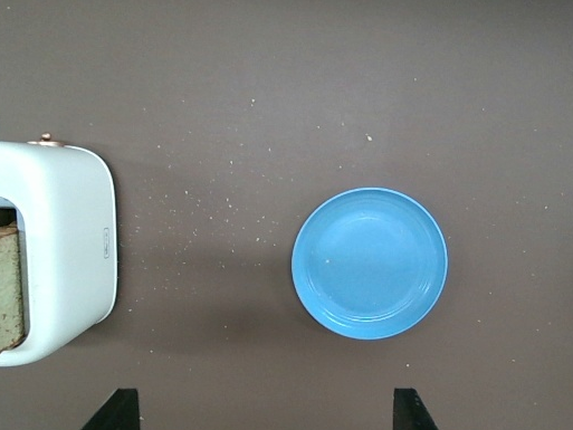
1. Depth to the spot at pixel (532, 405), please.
~58.5 cm.
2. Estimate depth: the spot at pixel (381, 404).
~58.9 cm.
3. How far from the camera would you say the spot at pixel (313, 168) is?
~56.1 cm.
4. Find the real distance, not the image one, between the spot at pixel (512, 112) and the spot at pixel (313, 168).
~26.3 cm.
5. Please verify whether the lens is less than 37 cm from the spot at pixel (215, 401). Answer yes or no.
No.
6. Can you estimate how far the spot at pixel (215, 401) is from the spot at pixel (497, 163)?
~49.7 cm.
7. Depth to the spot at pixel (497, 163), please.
~55.5 cm.
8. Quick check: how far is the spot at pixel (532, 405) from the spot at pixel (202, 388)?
~46.3 cm.
